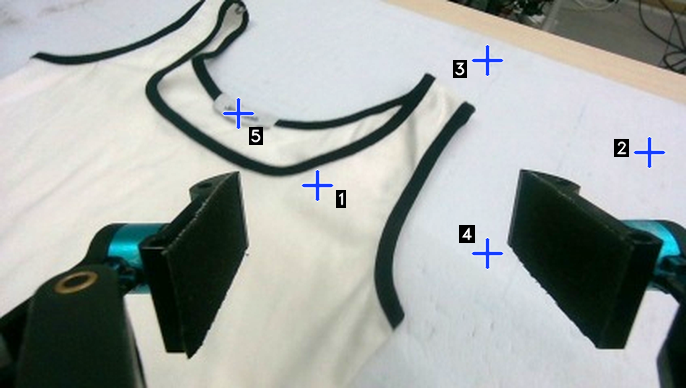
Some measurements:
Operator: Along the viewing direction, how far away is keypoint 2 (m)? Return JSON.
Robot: {"answer_m": 0.246}
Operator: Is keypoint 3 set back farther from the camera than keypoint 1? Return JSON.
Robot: {"answer": true}
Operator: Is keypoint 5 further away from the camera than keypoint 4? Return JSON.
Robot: {"answer": true}
